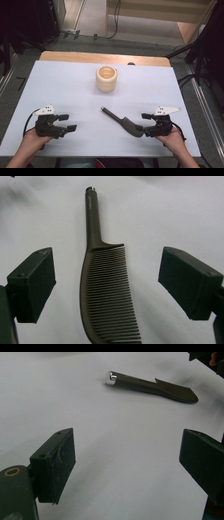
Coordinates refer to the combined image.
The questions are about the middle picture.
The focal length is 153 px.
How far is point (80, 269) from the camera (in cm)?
18.1
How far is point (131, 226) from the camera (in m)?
0.20
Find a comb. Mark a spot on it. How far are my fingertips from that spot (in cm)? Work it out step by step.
Where the fingertips would meet: at (108, 268), depth ~ 11.2 cm
Comb: at (107, 291), depth ~ 15.1 cm
Ahead = object depth - fingertip depth = 15.1 - 11.2 = 3.9 cm
Right of the fingertips ~ 0.2 cm
Down from the fingertips ~ 2.5 cm
Distance = sqrt(ahead**2 + right**2 + down**2) = sqrt(3.9**2 + 0.2**2 + 2.5**2) = 4.6 cm
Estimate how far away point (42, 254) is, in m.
0.09
